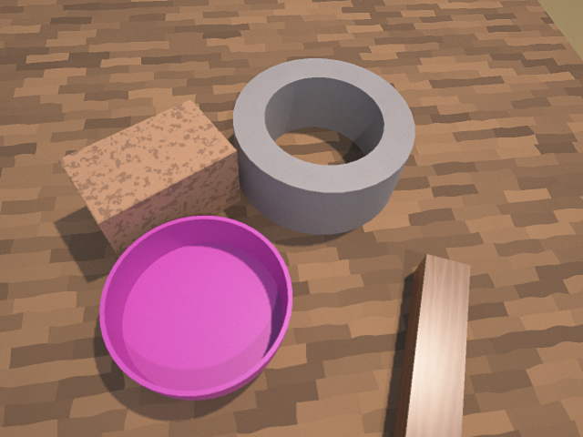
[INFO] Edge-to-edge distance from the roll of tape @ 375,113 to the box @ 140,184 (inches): 0.2 inches
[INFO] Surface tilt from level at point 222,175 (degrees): 90 deg
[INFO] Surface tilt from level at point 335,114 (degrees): 90 deg
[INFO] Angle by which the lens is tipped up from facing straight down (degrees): 32 deg
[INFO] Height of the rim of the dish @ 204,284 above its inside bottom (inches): 1.0 inches
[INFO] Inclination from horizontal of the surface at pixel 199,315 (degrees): 0 deg
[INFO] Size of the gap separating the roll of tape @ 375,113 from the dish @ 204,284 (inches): 1.0 inches
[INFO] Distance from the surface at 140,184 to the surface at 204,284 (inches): 2.7 inches
